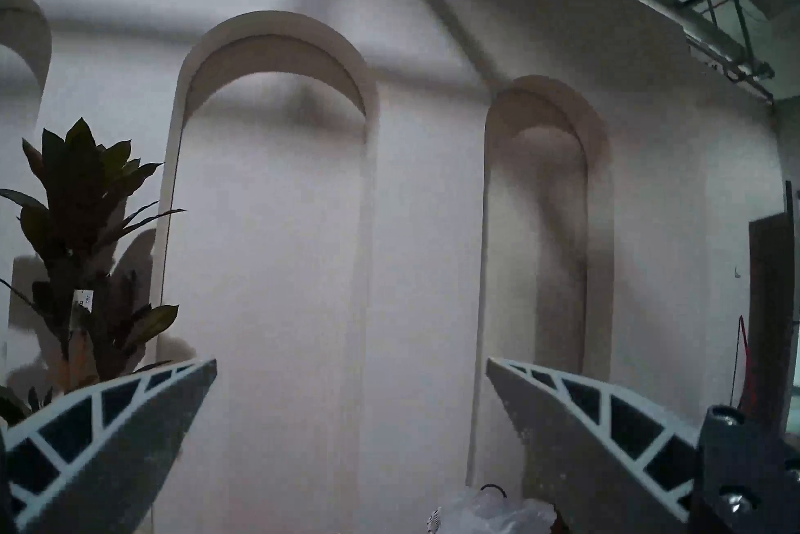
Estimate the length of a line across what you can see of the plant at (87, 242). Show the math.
Physical size ≈ 71.3 cm
Endpoints: (22, 144), (152, 338)
Size in the image = √((152 - 22)² + (338 - 144)²) = 234 px
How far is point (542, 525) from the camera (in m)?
1.10
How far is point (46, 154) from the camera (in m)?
0.98
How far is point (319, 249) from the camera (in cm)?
172.1
